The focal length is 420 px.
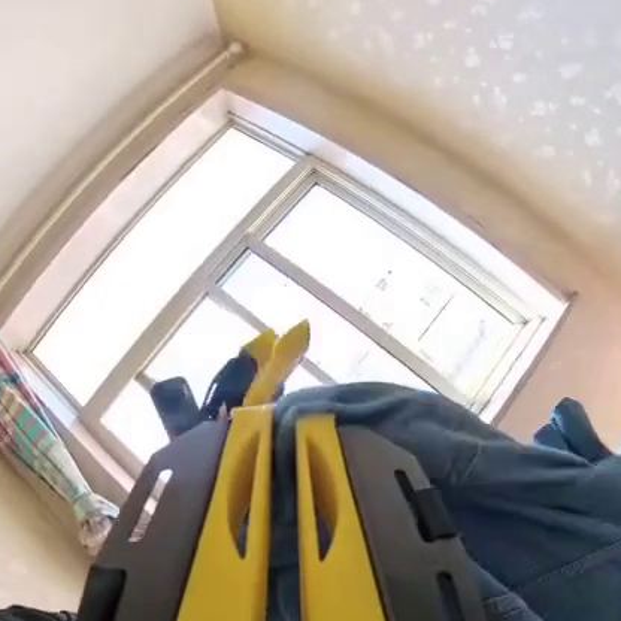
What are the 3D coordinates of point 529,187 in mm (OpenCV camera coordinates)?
(831, -507, 1493)

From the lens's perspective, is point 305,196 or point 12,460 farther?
point 305,196

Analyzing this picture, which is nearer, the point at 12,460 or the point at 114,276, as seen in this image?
the point at 12,460

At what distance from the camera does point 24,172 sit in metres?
1.49

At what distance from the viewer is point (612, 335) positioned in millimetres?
1374

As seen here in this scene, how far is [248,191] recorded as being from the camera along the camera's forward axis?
194.4 centimetres

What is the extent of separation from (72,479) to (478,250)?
1.75 metres

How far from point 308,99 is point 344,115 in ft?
0.62

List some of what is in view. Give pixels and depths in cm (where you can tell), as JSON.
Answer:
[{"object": "curtain", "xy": [21, 420], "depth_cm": 129.9}, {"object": "window", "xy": [305, 287]}]

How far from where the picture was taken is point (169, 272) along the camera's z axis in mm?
1842

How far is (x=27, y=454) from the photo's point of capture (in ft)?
4.11

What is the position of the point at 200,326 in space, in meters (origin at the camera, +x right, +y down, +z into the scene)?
(-0.461, 0.056, 1.724)

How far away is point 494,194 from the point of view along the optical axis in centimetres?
160.1

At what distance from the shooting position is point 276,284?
1758 millimetres

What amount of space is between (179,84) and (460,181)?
1319mm

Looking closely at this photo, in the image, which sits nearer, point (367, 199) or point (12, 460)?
point (12, 460)

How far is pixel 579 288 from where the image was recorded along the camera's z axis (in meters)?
1.45

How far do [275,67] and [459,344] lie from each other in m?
1.54
